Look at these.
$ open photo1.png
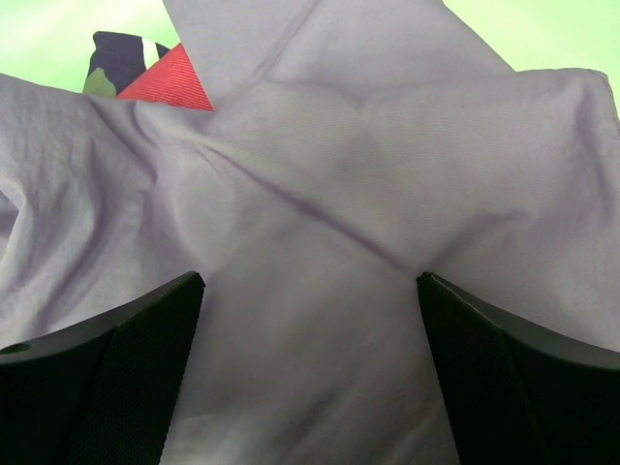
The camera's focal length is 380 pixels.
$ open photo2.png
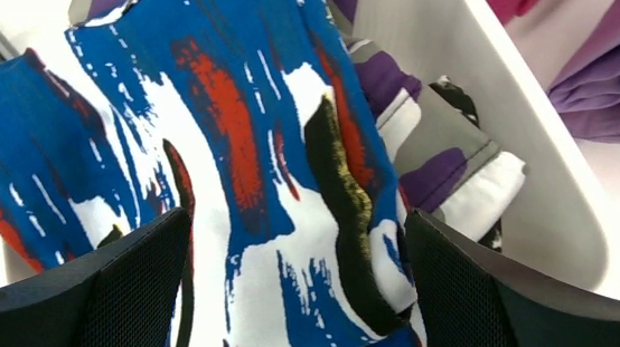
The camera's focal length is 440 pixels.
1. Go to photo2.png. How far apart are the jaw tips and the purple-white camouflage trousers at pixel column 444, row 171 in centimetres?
12.9 cm
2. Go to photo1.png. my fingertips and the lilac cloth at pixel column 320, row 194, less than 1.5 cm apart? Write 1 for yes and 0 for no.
0
